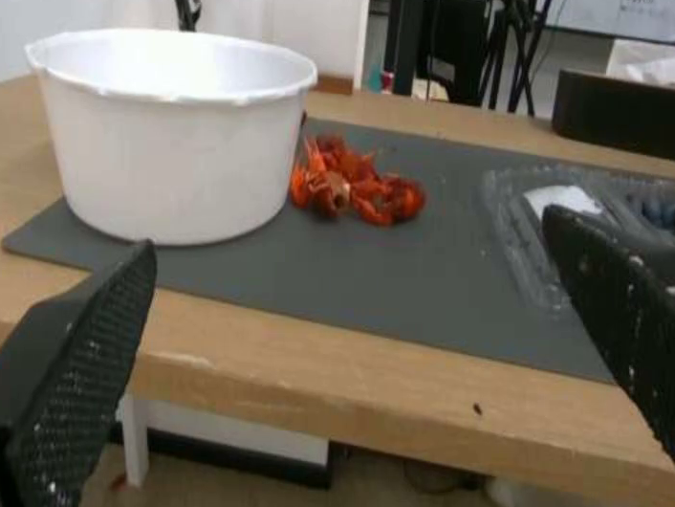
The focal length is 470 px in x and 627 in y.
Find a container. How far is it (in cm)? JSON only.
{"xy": [175, 124], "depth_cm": 29.2}
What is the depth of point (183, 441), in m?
1.13
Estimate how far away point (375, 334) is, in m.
0.28
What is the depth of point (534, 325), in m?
0.30
